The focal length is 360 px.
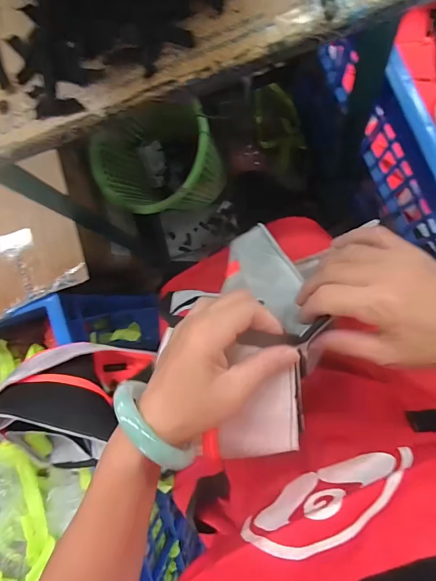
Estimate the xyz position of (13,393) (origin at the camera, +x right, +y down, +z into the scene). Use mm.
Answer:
(-341, 172, 606)

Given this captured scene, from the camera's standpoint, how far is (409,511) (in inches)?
8.39

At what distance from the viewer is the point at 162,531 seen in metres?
0.714

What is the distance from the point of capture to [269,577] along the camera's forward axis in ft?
0.725

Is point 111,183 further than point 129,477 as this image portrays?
Yes

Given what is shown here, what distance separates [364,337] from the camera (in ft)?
0.864

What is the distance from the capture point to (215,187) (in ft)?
2.987

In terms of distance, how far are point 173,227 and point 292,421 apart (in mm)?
814

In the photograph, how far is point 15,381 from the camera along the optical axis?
1.641 ft

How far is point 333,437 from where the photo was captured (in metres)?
0.362

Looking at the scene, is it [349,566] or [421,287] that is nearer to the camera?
[349,566]

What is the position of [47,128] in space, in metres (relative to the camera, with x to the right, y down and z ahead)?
(-0.143, -0.135, 0.304)

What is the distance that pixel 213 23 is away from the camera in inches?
10.95

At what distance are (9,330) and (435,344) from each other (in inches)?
28.05

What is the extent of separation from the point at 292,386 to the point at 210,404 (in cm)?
6.8

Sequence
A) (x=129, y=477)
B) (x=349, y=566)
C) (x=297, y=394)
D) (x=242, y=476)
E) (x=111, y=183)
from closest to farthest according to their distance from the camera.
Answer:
(x=349, y=566) < (x=129, y=477) < (x=297, y=394) < (x=242, y=476) < (x=111, y=183)

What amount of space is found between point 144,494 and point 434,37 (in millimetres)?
836

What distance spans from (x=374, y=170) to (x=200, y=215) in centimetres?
50.8

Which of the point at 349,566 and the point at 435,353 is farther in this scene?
the point at 435,353

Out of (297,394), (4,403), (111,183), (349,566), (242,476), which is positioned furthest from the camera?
(111,183)

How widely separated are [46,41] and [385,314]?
343mm

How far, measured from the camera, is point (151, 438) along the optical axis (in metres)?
0.235

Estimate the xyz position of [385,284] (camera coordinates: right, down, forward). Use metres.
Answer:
(0.115, -0.004, 0.249)
